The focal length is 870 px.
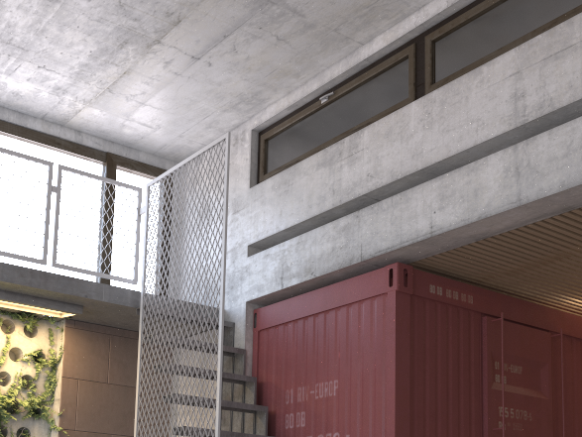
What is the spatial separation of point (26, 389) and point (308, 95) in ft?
12.4

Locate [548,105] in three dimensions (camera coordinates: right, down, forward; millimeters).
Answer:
(1665, -701, 6024)

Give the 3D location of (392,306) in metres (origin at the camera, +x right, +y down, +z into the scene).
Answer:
(0.79, 0.68, 6.83)

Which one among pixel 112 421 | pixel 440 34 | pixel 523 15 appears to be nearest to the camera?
pixel 523 15

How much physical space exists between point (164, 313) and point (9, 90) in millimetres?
2733

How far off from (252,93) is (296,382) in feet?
9.08

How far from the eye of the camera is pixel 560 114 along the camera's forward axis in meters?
6.02

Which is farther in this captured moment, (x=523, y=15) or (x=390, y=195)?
(x=390, y=195)

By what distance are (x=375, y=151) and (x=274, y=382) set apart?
7.29 feet

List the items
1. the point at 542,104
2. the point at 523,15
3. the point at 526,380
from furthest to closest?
1. the point at 526,380
2. the point at 523,15
3. the point at 542,104

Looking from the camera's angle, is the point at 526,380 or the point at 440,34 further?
the point at 526,380

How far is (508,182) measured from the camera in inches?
241

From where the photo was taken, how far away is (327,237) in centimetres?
753

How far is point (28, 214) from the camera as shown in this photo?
8.65 metres

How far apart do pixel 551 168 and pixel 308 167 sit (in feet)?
8.57

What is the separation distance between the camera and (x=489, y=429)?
23.3 feet

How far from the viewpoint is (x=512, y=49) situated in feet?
21.4

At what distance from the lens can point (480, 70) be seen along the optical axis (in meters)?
6.60

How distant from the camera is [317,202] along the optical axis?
25.5 feet

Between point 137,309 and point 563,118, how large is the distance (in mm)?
3958

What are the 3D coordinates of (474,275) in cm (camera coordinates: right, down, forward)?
(153, 48, 743)

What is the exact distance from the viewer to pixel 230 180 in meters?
9.01
